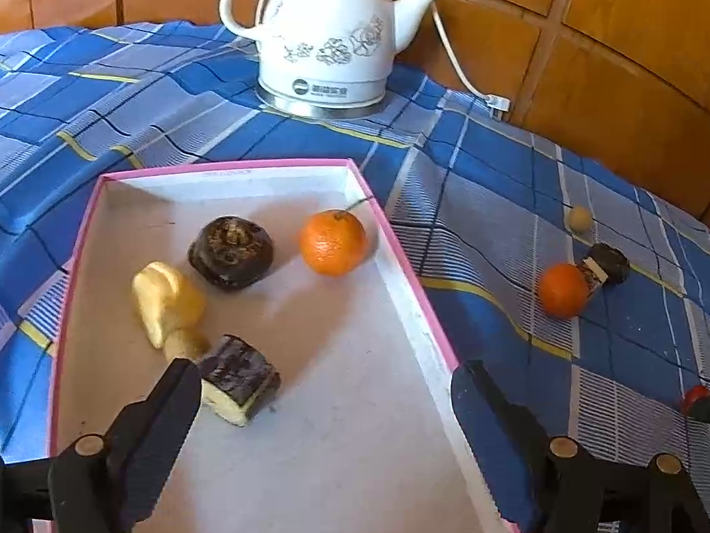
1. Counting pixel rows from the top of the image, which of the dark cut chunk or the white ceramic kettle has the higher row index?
The dark cut chunk.
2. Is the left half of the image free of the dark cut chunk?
No.
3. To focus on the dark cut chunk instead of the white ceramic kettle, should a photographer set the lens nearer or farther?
Nearer.
